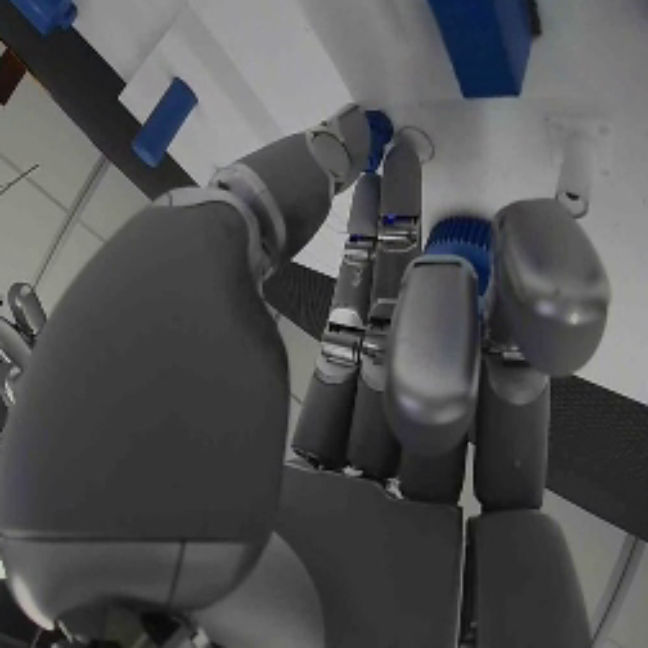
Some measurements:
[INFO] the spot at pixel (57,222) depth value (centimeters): 151.6
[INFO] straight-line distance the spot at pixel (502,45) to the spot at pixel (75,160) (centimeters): 205.0
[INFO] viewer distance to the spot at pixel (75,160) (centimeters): 146.3
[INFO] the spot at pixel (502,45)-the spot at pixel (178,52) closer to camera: spot at pixel (502,45)
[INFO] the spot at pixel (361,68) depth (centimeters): 9.6
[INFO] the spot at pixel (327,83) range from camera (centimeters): 11.5
